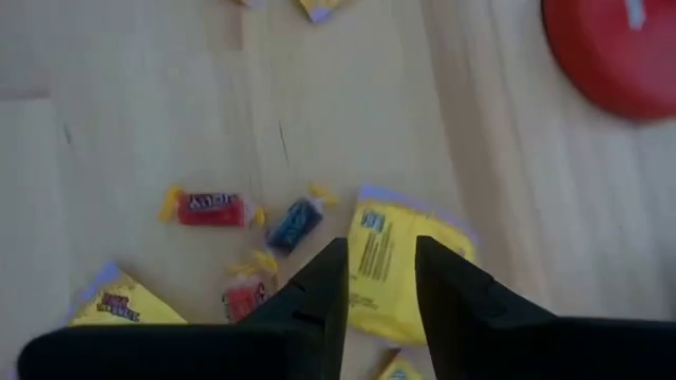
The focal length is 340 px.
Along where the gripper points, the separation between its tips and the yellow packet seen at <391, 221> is 7.0 cm.
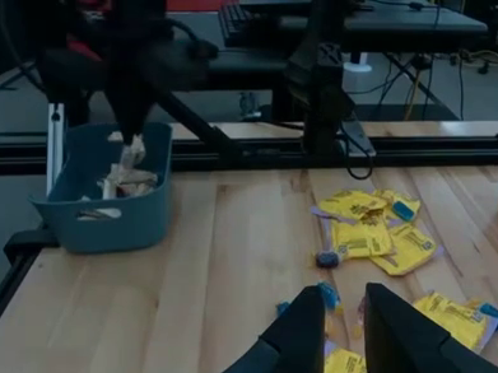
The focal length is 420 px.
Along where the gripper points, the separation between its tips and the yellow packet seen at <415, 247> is 35.3 cm.
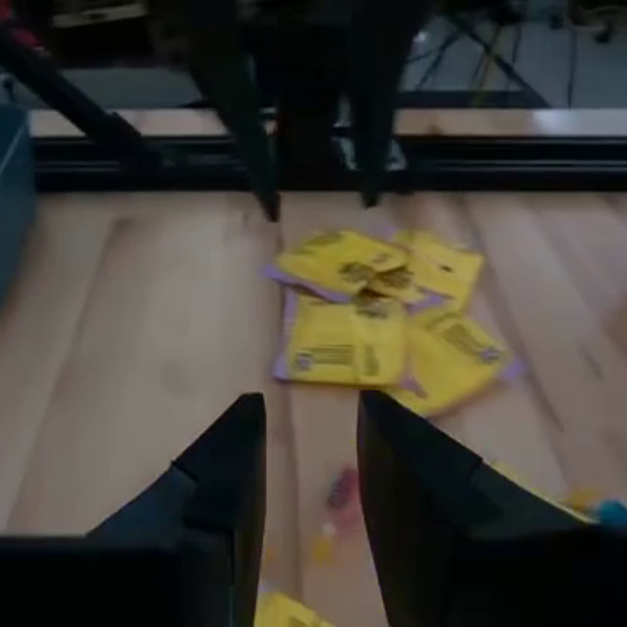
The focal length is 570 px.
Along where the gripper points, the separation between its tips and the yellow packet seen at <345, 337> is 22.0 cm.
